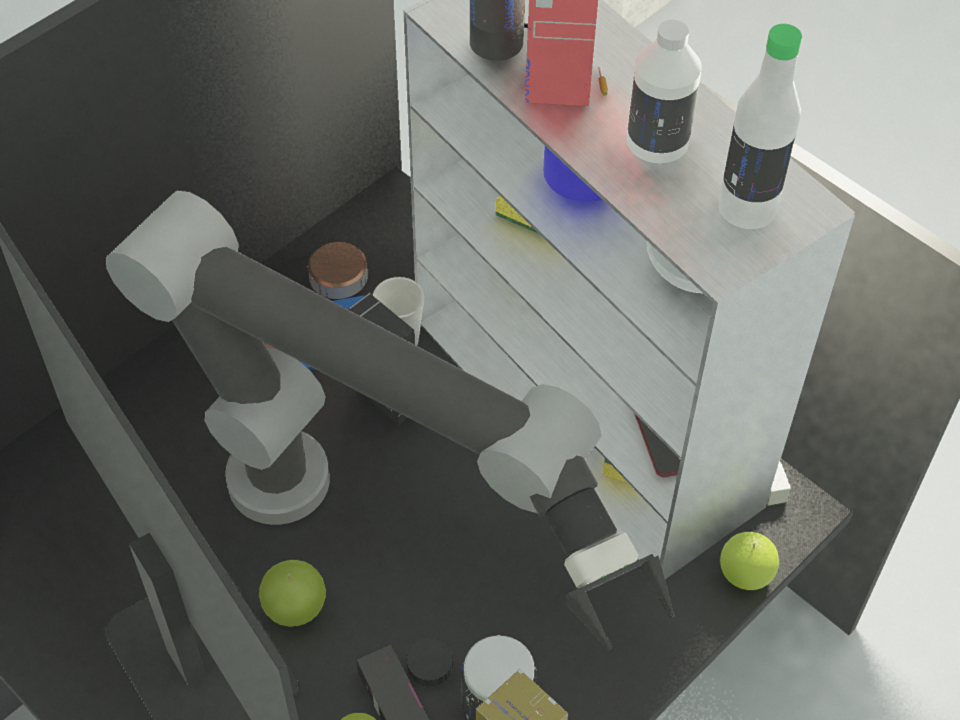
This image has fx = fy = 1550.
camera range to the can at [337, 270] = 7.3 feet
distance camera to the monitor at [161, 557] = 5.5 feet
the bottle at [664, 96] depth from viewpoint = 5.0 feet
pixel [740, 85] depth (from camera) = 11.1 feet
